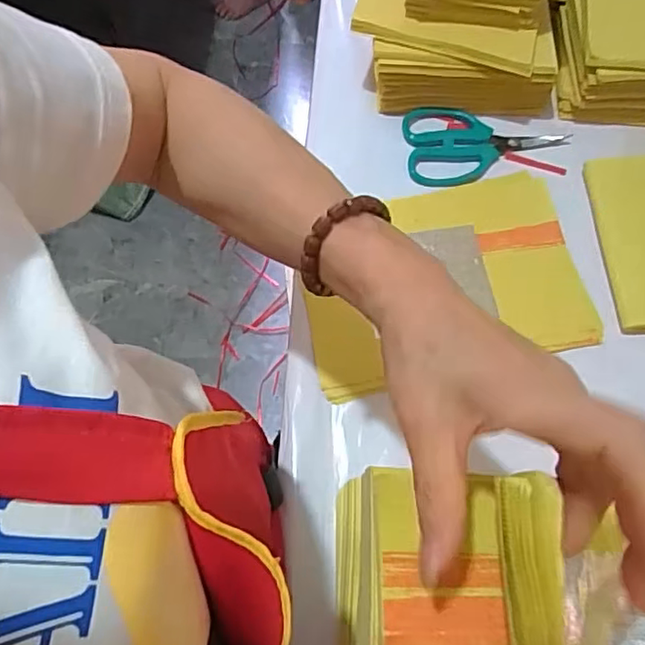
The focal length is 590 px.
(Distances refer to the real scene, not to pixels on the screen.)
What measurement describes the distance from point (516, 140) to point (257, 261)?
1.013 meters

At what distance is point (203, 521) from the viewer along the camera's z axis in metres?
0.196

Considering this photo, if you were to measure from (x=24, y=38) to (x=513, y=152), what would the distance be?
44.2 centimetres

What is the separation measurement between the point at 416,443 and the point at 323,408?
9.70 inches

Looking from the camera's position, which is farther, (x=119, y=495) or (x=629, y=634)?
(x=629, y=634)

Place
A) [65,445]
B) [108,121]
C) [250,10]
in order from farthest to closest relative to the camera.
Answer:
[250,10], [108,121], [65,445]

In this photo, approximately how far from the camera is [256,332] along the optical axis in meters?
1.420

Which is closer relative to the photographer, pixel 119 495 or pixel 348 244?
pixel 119 495

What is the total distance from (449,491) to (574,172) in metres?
0.487

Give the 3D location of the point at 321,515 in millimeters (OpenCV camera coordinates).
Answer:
(-1, 140, 441)

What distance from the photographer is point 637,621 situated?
0.265 metres

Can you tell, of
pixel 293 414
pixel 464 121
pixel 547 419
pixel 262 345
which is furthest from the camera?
pixel 262 345

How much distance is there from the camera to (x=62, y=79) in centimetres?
23.2

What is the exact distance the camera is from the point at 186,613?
196mm

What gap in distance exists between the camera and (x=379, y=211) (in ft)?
0.942

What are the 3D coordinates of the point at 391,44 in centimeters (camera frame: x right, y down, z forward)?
(6.1, -24.4, 50.3)

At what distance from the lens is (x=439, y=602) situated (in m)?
0.253

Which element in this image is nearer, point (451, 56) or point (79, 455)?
point (79, 455)

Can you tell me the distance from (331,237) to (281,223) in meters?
0.027

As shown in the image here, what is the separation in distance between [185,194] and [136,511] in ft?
0.590

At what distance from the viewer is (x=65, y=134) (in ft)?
0.760

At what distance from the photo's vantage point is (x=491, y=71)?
0.503 m

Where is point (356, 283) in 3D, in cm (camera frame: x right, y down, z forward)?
(1.5, -1.7, 25.8)
